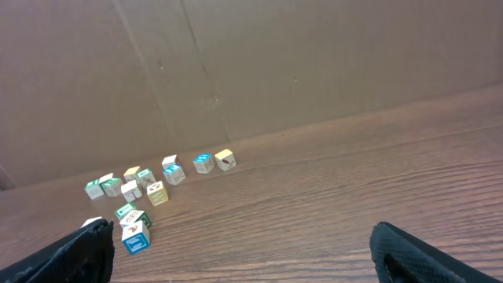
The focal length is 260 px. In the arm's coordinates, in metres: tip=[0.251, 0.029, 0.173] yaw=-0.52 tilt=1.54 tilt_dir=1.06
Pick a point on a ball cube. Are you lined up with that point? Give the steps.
Ball cube: pixel (203, 161)
Going straight down, the gripper lands: below the image
Gap right in the image ≈ -0.150 m
Gap up in the image ≈ 0.383 m
Image right, in the arm's axes = (cos(yaw), sin(yaw)) = (cos(-0.52), sin(-0.52)) = (0.868, -0.497)
Image up, in the arm's axes = (-sin(yaw), cos(yaw)) = (0.497, 0.868)
Move = gap right · image right + gap up · image up = -0.150 · (0.868, -0.497) + 0.383 · (0.497, 0.868) = (0.060, 0.407) m
New position = tip + move = (0.251, 0.029) + (0.060, 0.407) = (0.311, 0.436) m
Length of the move = √(0.060² + 0.407²) = 0.411 m
Lined up (within 0.02 m)? 0.411 ≥ 0.02, so no
